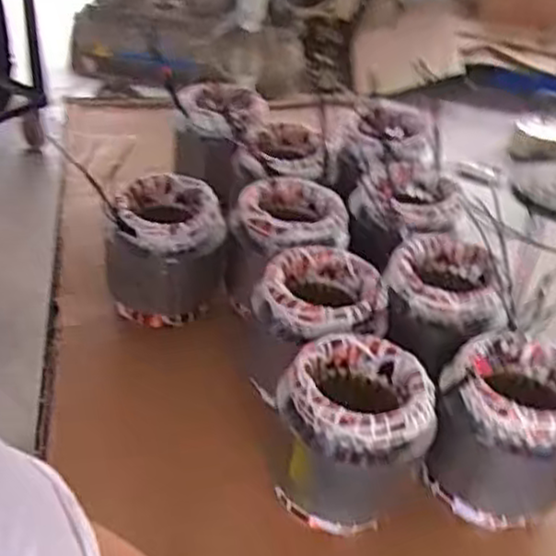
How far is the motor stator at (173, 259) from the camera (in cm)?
97.7
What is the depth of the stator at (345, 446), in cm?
74.0
